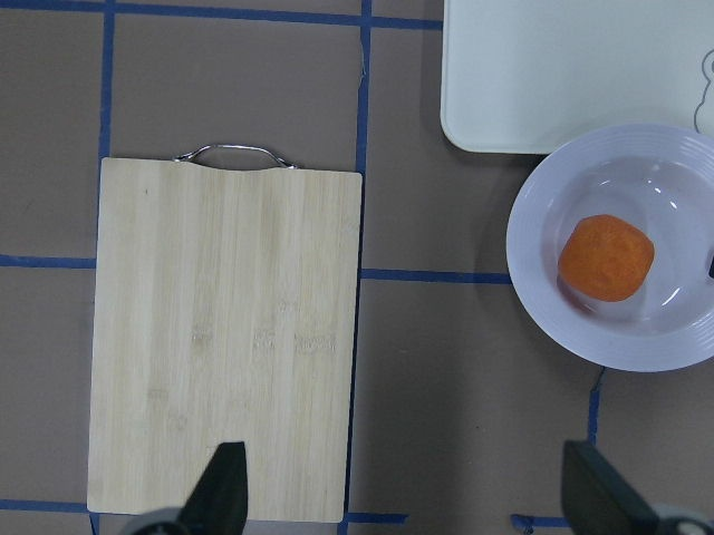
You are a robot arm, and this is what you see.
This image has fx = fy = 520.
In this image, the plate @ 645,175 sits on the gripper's right.
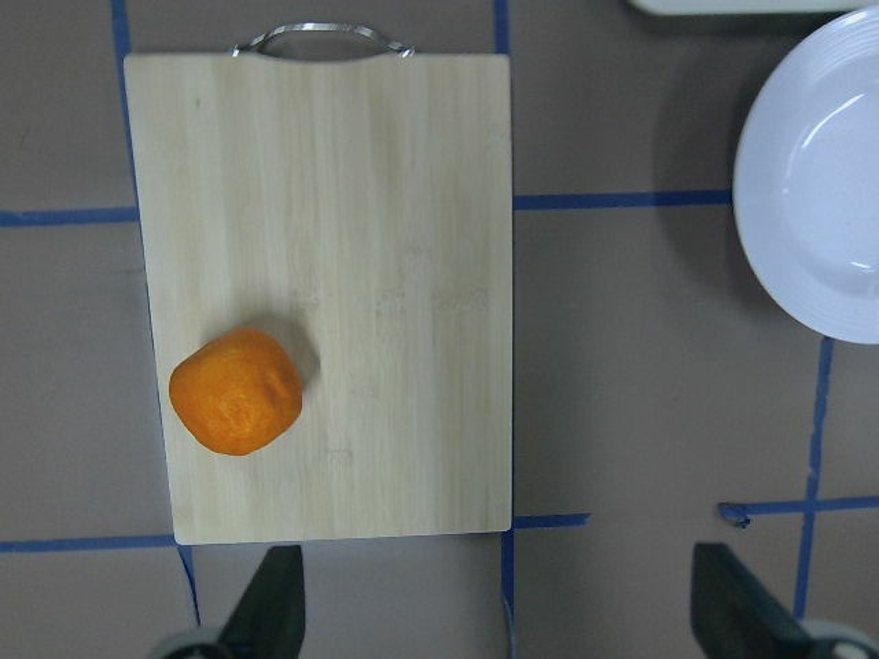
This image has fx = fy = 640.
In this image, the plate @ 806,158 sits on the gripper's right.
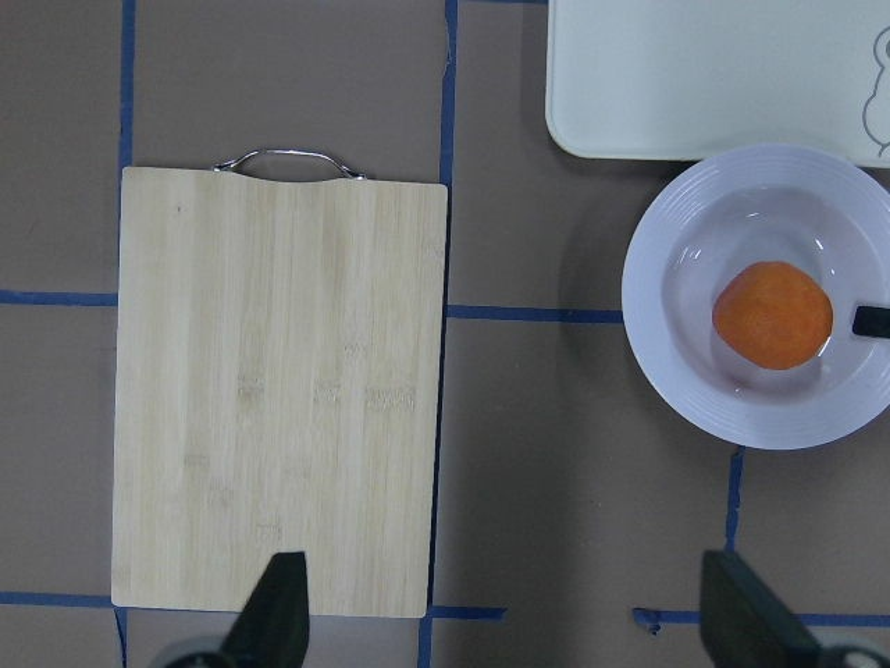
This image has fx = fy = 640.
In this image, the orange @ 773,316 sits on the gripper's right.
